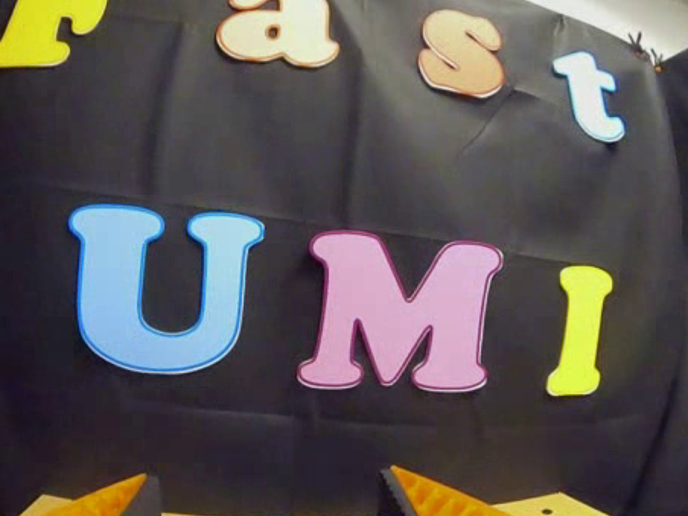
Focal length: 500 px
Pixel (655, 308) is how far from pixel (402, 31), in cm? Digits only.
96.8
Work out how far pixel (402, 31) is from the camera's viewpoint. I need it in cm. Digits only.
98.6
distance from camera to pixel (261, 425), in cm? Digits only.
81.1
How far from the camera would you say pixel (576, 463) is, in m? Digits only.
0.952
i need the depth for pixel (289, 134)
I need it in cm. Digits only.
88.6
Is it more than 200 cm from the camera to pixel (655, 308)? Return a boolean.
False
